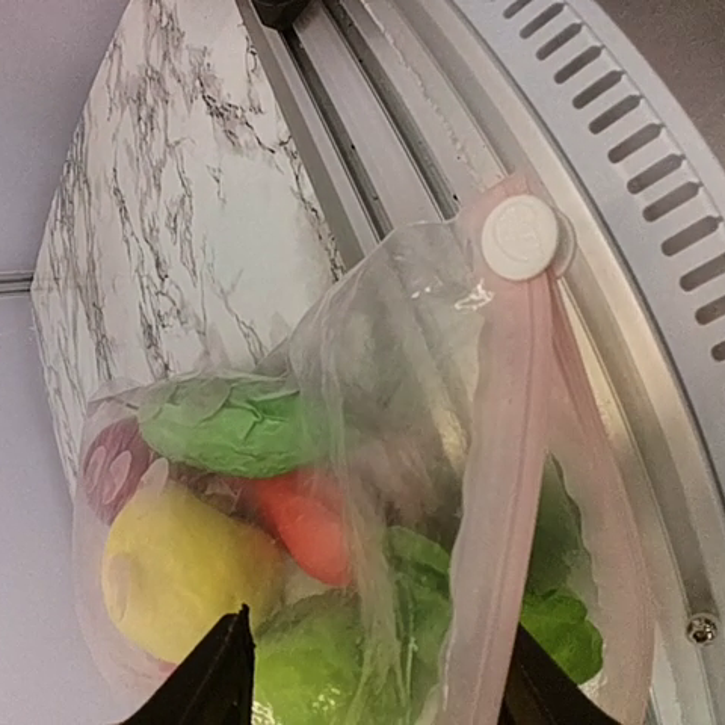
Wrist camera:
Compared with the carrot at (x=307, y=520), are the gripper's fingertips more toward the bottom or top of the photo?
Bottom.
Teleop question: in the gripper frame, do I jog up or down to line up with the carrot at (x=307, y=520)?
Down.
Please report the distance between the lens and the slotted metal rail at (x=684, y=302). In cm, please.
12.0 cm.
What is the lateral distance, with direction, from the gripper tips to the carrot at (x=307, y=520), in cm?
Left: 2.2 cm.
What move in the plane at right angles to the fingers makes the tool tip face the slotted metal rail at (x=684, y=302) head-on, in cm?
Right: 8.7 cm, up: 5.5 cm.
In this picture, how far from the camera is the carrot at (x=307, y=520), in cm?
18.8 cm.
